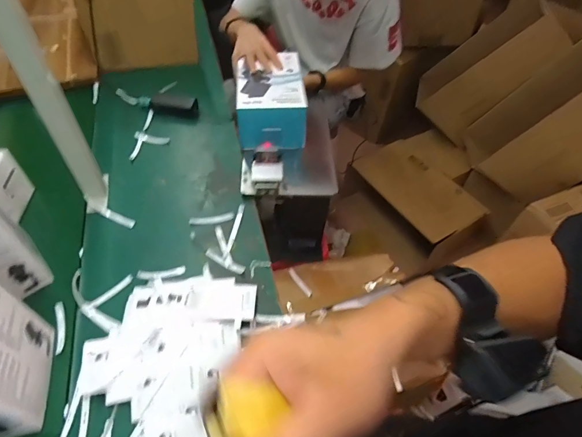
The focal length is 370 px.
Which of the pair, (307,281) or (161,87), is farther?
(161,87)

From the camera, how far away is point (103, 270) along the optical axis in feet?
2.201

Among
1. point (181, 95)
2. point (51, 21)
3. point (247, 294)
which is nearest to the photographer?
point (247, 294)

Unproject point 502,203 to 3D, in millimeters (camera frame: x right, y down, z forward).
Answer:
(831, -58, 1546)

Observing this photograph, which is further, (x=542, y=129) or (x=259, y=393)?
(x=542, y=129)

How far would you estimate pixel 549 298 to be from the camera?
293 mm

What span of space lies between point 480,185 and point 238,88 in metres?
1.145

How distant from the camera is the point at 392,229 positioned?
63.91 inches

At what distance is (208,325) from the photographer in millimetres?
598

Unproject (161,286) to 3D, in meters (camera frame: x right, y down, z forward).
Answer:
(-0.232, 0.122, 0.652)

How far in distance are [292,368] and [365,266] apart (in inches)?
28.64

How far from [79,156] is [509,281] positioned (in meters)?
0.687

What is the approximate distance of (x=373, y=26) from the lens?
3.626 ft

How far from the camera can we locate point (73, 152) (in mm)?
657

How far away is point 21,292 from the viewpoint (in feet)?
1.971

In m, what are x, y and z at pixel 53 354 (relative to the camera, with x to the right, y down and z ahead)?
(-0.387, 0.222, 0.580)

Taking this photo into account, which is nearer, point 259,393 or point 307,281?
point 259,393

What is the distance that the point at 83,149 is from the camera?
2.189 feet

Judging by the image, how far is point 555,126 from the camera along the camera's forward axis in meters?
1.398

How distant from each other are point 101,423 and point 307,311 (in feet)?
1.530

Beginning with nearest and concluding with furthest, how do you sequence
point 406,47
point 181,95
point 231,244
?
point 231,244 < point 181,95 < point 406,47

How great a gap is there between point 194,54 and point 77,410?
96.5 centimetres

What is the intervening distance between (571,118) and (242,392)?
5.213ft
